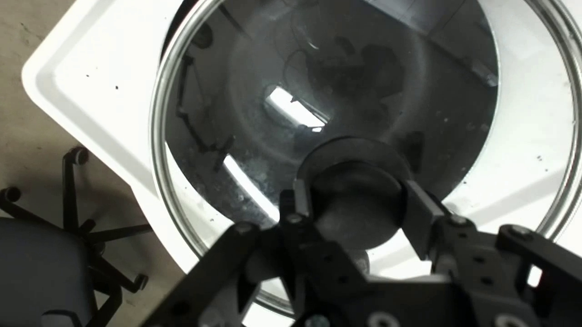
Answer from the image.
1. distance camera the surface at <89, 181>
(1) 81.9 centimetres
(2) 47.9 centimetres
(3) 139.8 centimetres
3
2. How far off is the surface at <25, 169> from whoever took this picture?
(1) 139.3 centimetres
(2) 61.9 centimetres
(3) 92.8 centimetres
1
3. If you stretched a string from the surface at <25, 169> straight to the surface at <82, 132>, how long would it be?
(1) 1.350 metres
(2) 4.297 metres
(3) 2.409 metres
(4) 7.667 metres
1
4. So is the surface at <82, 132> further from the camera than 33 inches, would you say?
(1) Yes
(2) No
2
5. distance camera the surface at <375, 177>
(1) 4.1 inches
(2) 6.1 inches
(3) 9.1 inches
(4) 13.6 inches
2
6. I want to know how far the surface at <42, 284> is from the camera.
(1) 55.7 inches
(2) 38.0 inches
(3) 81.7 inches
2
